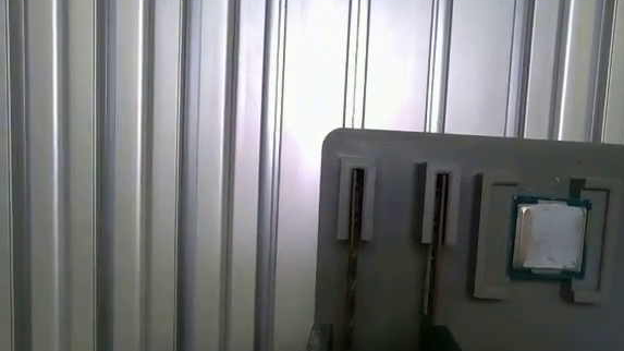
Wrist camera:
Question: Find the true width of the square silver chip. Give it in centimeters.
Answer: The square silver chip has a width of 3.2 cm.

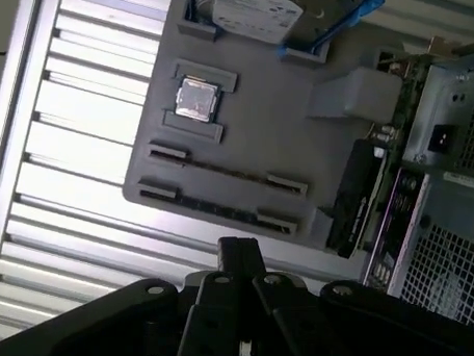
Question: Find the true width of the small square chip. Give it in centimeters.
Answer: The small square chip has a width of 3.5 cm.

